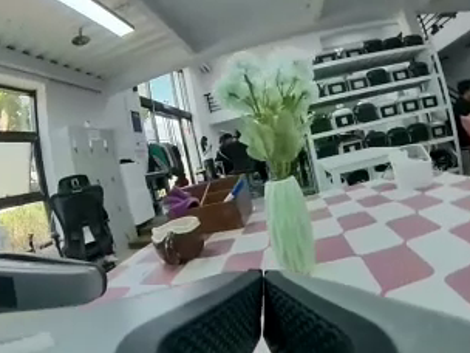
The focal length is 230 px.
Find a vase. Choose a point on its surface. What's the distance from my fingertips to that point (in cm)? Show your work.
Where the fingertips would meet: at (250, 266), depth ≈ 10.7 cm
Vase: at (288, 202), depth ≈ 26.4 cm
Forward = object depth − fingertip depth = 26.4 − 10.7 = 15.7 cm
Right of the fingertips ≈ 3.4 cm
Down from the fingertips ≈ 0.0 cm
Straight-line distance = √(forward² + right² + down²) = √(15.7² + 3.4² + 0.0²) = 16.1 cm
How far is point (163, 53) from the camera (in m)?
3.397
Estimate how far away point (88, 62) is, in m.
2.920
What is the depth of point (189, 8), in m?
2.539
